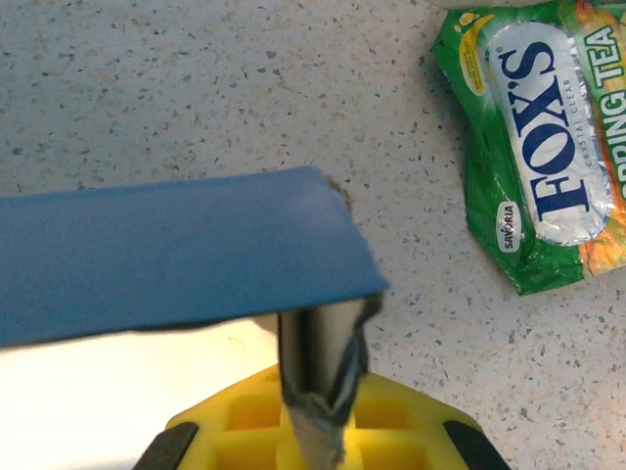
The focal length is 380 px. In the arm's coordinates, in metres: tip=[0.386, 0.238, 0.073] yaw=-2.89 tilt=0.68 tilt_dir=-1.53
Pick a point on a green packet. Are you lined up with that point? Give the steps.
Green packet: pixel (535, 72)
Going straight down, the gripper lands at: (294, 356)
Offset right in the image ~ 0.100 m
Offset up in the image ~ 0.117 m
Image right, in the arm's axes = (cos(yaw), sin(yaw)) = (cos(-2.89), sin(-2.89)) = (-0.969, -0.249)
Image up, in the arm's axes = (-sin(yaw), cos(yaw)) = (0.249, -0.969)
Move = offset right * image right + offset up * image up = 0.100 * (-0.969, -0.249) + 0.117 * (0.249, -0.969) = (-0.068, -0.138) m
Target = tip + move = (0.386, 0.238) + (-0.068, -0.138) = (0.318, 0.100) m
Length of the move = sqrt((-0.068)**2 + (-0.138)**2) = 0.154 m
Lined up (within 0.02 m)? 0.154 >= 0.02, so no
